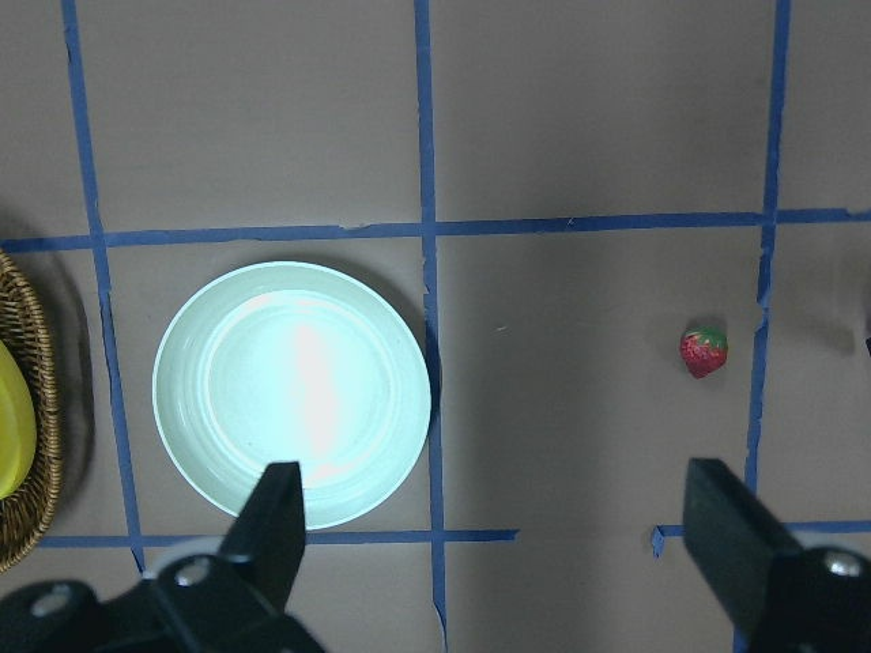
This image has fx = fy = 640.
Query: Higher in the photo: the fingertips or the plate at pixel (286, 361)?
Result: the plate at pixel (286, 361)
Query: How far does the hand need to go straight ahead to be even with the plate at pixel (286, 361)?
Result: 296 mm
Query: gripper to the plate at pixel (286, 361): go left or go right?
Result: left
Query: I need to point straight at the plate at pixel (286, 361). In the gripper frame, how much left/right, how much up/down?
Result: 134 mm to the left, then 51 mm down
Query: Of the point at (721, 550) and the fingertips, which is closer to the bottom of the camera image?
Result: the point at (721, 550)
